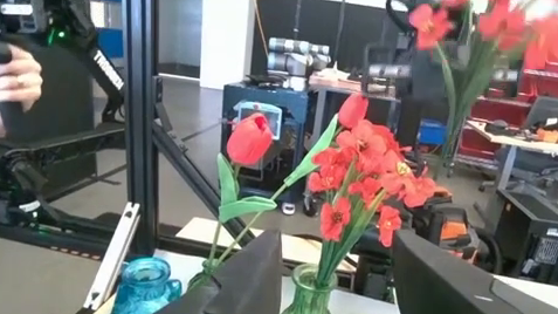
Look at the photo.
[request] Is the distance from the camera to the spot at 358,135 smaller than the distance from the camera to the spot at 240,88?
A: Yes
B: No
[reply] A
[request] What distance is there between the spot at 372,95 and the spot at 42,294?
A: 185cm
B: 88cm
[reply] A
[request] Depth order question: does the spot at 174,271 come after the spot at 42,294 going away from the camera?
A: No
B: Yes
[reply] A
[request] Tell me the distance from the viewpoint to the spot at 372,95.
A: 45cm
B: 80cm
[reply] A
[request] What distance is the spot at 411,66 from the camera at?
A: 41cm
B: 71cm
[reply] A
